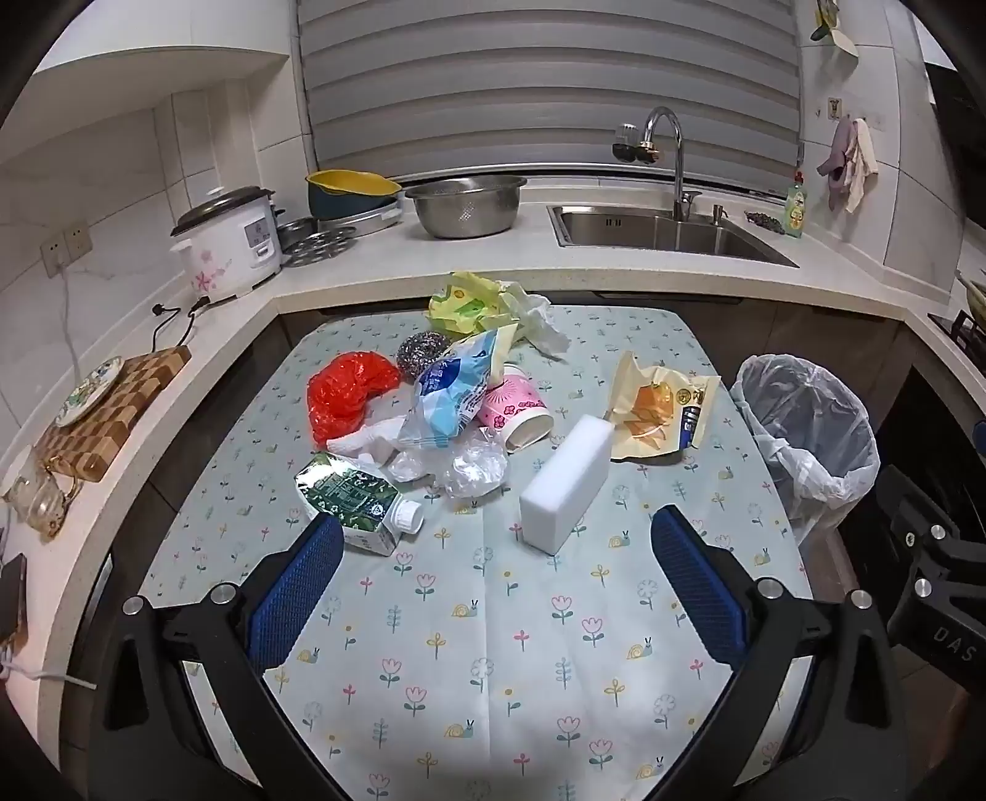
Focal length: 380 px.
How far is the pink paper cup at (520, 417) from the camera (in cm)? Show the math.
True size ≈ 6.9 cm
Edge pixels: (494, 388), (540, 439)
Size in the image = √((540 − 494)² + (439 − 388)²) = 69 px
Depth = focal length × true size ÷ size in the image = 380 × 6.9 ÷ 69 = 38.0 cm
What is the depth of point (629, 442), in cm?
35.4
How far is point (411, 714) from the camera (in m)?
0.194
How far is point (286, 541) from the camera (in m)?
0.314
